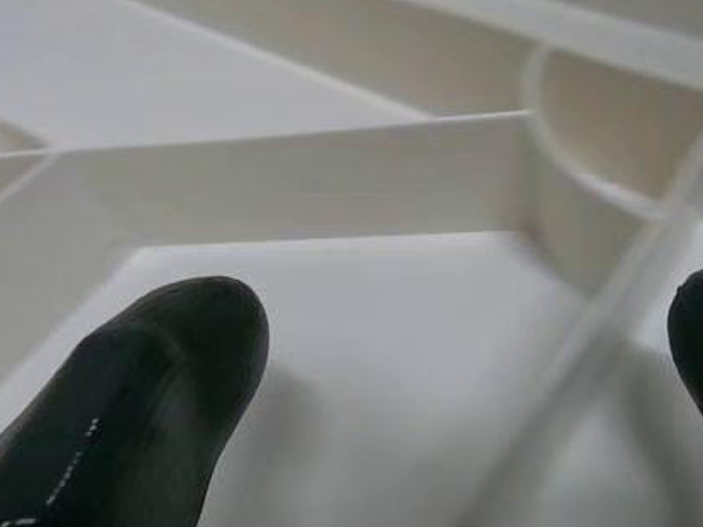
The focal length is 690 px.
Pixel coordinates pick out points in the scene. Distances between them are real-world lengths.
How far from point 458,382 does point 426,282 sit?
0.023 metres

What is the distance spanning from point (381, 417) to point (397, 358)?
12 millimetres

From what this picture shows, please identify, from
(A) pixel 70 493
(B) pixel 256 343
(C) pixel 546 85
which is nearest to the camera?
(A) pixel 70 493

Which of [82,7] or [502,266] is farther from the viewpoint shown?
[82,7]

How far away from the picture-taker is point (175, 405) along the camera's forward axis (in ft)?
0.235

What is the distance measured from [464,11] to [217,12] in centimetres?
8.1

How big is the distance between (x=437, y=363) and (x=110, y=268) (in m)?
0.082

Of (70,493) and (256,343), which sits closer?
(70,493)

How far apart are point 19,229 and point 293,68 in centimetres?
8.0

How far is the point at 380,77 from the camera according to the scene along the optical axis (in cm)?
17.1

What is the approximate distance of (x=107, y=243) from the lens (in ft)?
0.527

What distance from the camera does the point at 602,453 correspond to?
0.103 metres

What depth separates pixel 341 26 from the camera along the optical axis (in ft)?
0.568

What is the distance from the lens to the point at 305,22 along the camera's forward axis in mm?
180

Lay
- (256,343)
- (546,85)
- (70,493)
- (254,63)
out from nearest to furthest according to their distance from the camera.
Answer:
(70,493)
(256,343)
(546,85)
(254,63)

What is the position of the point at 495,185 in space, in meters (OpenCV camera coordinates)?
(0.027, -0.015, 0.129)

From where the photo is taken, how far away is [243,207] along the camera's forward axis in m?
0.149

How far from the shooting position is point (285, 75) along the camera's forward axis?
18.6cm

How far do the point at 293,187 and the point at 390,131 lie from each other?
0.084 feet

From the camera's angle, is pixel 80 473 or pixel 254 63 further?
pixel 254 63

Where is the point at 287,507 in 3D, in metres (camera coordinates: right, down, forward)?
(-0.010, 0.039, 0.112)

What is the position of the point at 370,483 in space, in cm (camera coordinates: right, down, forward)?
(0.3, 3.5, 11.1)

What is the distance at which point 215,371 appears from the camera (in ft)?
0.273
